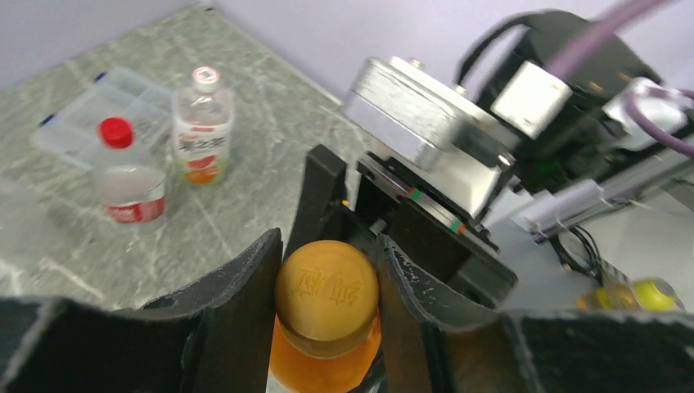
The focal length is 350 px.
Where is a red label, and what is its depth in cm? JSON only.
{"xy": [141, 212], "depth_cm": 49.2}
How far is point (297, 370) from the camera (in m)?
0.165
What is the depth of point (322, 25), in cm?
78.8
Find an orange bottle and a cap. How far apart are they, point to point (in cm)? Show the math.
Orange bottle: pixel (326, 336), depth ≈ 12.0 cm
Cap: pixel (326, 286), depth ≈ 12.5 cm
Gap across the image ≈ 1.6 cm
Depth gap = 12.5 - 12.0 = 0.5 cm
Distance = sqrt(gap across the image^2 + depth gap^2) = sqrt(1.6^2 + 0.5^2) = 1.7 cm
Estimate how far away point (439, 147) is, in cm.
11.8
